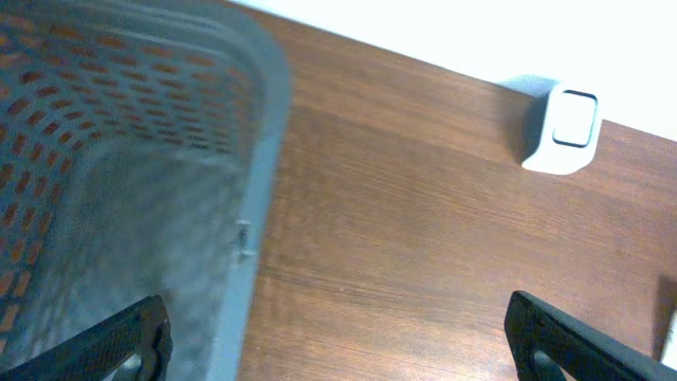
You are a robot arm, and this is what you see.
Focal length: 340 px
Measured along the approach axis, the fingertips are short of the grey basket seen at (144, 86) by 0.27 meters.
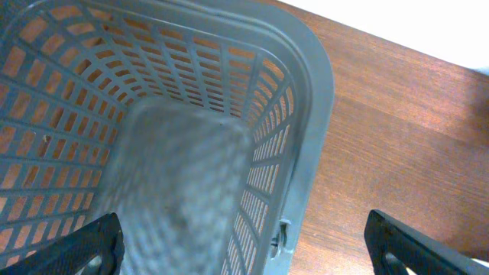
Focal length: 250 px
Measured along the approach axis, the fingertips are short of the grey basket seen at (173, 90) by 0.31 meters.
